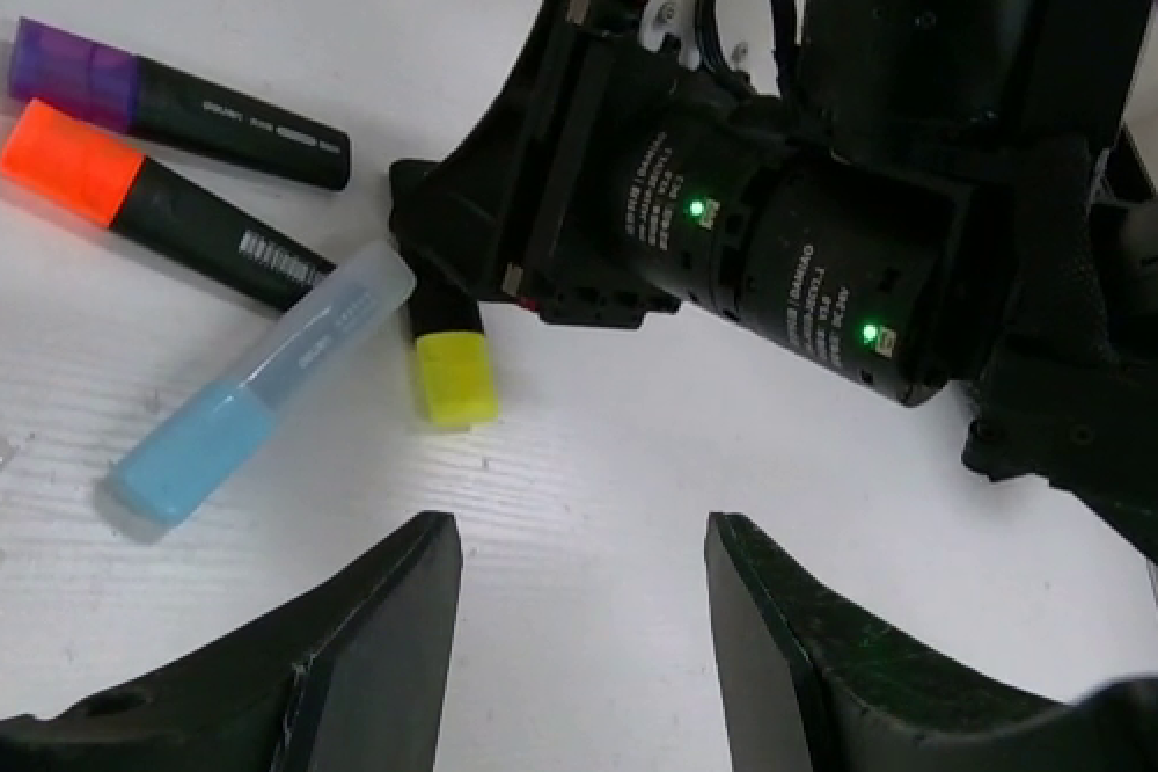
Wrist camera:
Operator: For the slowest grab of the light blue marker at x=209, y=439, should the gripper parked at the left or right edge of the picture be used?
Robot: right
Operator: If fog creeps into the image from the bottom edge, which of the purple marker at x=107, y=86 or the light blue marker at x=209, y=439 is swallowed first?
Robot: the light blue marker
